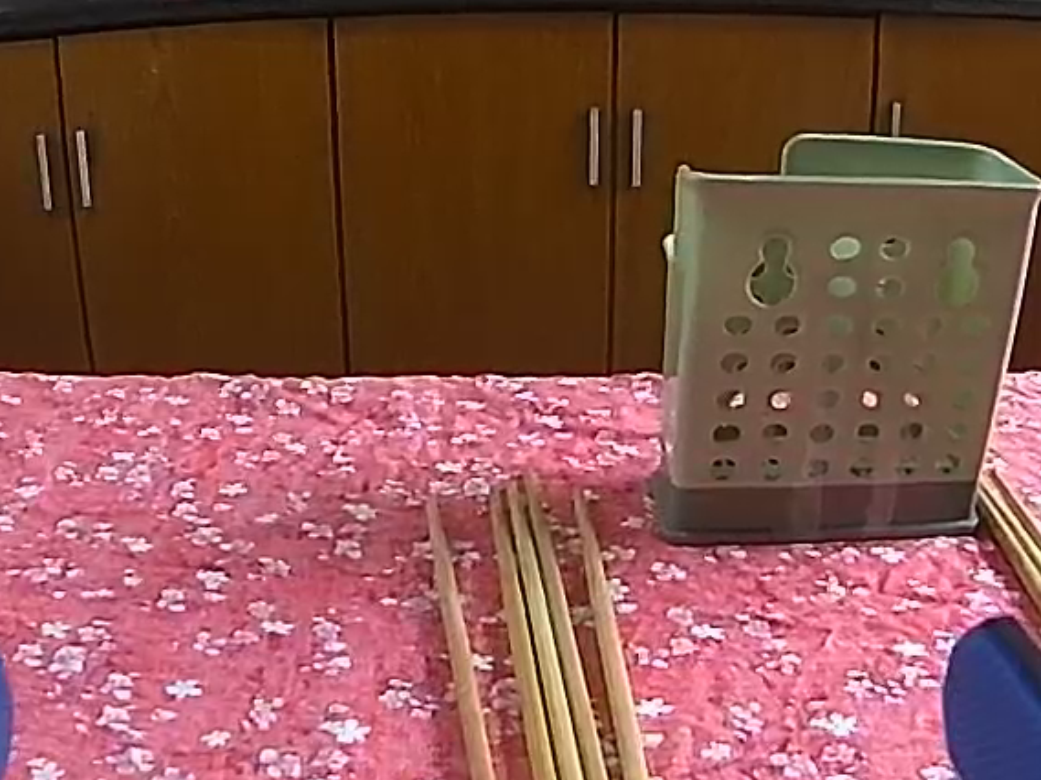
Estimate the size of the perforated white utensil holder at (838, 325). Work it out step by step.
Physical span ≈ 15.6 cm
Opposite edges: (839, 538), (860, 136)
Span in pixels = √((860 - 839)² + (538 - 136)²) = 403 px
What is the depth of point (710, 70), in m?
1.49
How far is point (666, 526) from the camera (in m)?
0.42
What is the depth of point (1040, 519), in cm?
42.3
